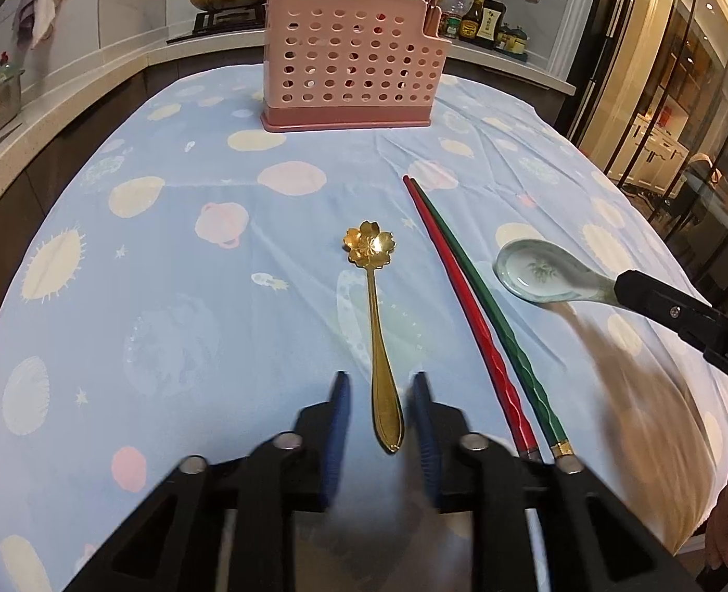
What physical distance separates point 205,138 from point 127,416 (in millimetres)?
248

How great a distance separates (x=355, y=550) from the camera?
3.41 inches

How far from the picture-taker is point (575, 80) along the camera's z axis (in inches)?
30.74

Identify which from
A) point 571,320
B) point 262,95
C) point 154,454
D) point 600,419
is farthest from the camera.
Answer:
point 262,95

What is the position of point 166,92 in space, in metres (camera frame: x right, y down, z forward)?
(-0.317, -0.319, 0.357)

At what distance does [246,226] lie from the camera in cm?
17.8

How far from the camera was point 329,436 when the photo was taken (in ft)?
0.266

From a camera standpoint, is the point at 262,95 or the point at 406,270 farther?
the point at 262,95

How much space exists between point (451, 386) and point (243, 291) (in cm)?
10.8

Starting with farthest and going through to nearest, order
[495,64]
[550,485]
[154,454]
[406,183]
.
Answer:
[495,64]
[406,183]
[154,454]
[550,485]

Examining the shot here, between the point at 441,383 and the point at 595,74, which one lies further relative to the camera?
the point at 595,74

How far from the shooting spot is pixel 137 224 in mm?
170

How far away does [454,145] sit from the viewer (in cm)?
29.2

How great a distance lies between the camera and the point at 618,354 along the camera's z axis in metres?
0.154

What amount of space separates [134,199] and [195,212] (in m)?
0.064

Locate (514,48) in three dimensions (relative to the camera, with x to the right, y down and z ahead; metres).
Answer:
(0.568, -0.966, 0.860)

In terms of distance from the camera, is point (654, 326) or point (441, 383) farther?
point (654, 326)

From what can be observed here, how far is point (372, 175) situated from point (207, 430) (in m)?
0.200

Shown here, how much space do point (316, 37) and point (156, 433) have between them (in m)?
0.296

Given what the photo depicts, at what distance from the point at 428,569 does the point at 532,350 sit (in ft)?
0.384

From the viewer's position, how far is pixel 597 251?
21.9 centimetres

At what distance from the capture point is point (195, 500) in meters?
0.053

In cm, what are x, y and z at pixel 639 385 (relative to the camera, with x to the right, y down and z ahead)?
(17.3, 5.7, 14.0)
